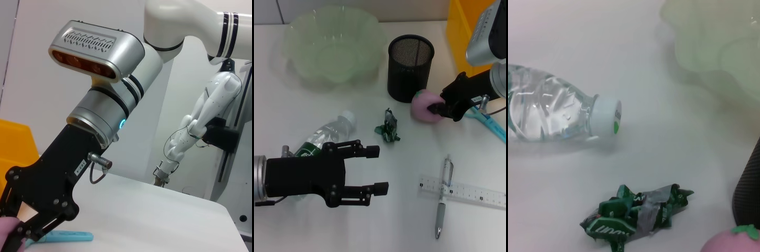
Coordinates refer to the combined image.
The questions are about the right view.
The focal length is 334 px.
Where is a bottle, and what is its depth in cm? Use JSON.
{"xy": [538, 113], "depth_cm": 24.6}
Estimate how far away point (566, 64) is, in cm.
34.5
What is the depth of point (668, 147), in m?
0.28
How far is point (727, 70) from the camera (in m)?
0.35
